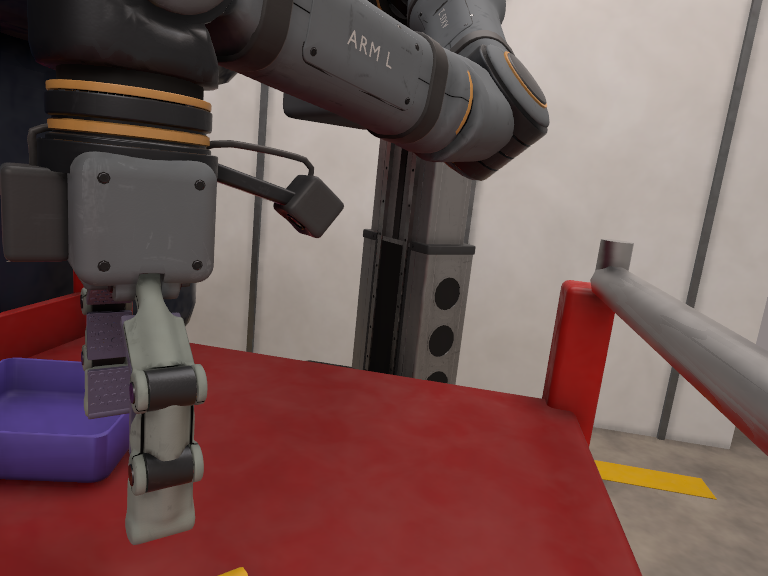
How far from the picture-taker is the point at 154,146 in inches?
8.27

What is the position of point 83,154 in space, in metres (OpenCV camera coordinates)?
(-0.108, -0.048, 0.197)

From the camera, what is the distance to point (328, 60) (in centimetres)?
27.6

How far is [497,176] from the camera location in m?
2.444

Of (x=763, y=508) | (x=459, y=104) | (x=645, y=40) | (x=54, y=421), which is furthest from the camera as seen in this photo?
(x=645, y=40)

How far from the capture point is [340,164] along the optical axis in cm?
255.2

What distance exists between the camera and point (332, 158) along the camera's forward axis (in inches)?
100.52

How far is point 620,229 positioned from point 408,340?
1771mm

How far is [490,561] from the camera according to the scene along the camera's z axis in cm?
32.6

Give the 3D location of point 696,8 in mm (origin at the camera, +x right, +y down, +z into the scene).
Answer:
(1250, -1118, 2199)

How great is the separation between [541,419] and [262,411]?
0.267 meters

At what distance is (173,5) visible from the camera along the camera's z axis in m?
0.205

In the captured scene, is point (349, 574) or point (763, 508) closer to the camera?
point (349, 574)

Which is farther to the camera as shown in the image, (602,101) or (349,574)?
(602,101)

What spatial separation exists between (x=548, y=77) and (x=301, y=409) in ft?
7.313

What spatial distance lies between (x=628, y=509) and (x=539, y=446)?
1.727 m

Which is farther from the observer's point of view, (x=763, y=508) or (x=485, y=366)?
(x=485, y=366)

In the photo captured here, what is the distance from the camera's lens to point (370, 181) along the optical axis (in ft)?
8.343

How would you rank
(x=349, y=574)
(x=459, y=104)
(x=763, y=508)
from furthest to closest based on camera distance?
1. (x=763, y=508)
2. (x=459, y=104)
3. (x=349, y=574)

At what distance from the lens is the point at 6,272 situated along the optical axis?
23.00 inches

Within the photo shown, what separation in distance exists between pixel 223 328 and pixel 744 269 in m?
2.416

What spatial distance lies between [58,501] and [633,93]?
2499 mm

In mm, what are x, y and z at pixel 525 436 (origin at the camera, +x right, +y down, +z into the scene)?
(128, 134, 497)
